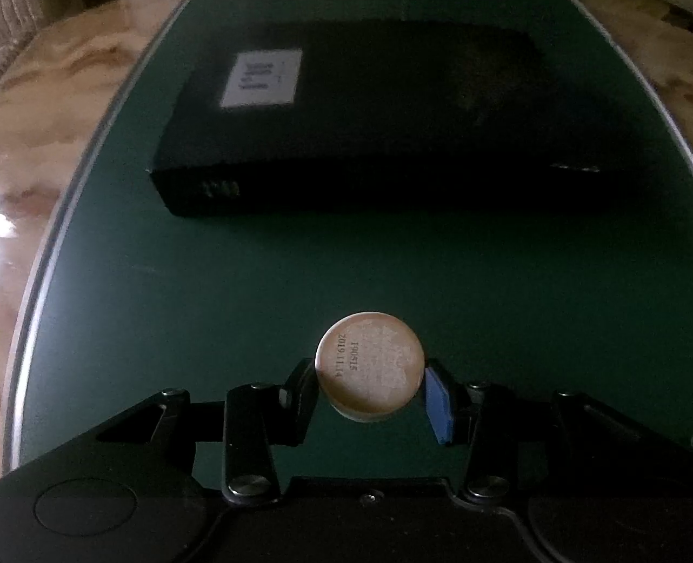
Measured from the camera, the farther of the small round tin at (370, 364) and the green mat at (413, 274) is the green mat.
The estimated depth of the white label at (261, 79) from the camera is 9.4 in.
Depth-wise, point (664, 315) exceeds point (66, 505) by 6.3 in.
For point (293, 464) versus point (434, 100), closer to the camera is point (293, 464).
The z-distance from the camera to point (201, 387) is 8.0 in.
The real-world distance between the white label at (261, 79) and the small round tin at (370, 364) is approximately 8.0 in.
